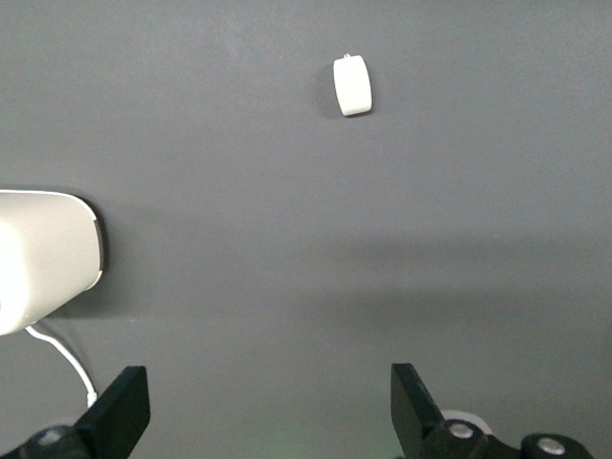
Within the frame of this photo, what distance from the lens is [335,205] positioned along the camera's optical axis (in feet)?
1.742

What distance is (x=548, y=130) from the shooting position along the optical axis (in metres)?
0.499

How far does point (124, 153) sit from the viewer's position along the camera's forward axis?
0.526 metres

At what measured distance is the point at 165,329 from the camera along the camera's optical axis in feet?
1.912

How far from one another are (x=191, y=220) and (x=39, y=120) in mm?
229

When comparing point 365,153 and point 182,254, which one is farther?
point 182,254

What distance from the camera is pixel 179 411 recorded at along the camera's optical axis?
0.614 m

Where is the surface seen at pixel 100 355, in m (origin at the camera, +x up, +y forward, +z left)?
(-0.183, 0.597, 0.300)

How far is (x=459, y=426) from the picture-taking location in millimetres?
107

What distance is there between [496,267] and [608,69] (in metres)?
0.259

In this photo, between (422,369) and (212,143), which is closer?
(212,143)

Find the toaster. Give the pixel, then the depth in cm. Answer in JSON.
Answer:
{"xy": [26, 258], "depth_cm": 40.8}

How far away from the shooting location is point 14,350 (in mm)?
600

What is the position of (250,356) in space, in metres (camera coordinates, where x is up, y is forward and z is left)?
(-0.179, 0.587, 0.079)

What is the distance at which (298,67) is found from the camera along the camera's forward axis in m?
0.495

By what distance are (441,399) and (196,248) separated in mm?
402

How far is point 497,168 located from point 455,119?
0.264ft

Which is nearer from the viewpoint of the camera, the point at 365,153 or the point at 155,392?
the point at 365,153
